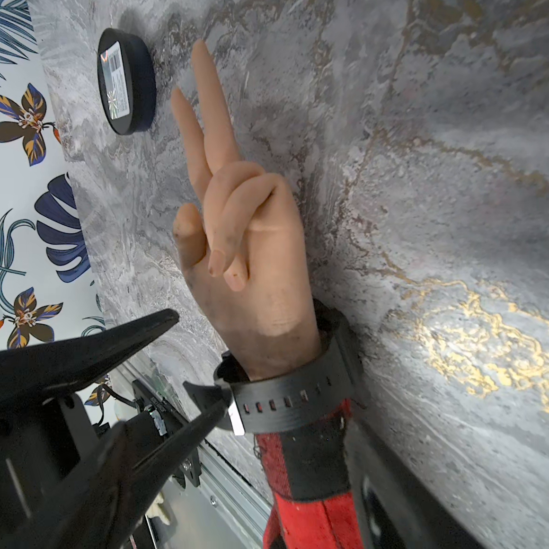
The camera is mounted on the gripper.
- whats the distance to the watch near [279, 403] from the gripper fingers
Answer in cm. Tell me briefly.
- Around 6.3 cm, I'd say.
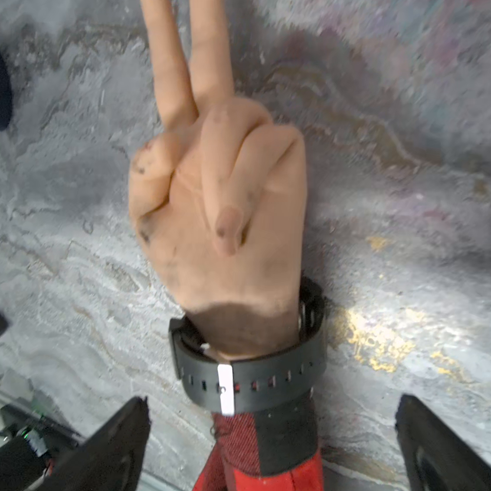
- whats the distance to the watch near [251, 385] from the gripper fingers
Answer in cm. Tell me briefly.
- Around 3.0 cm, I'd say.
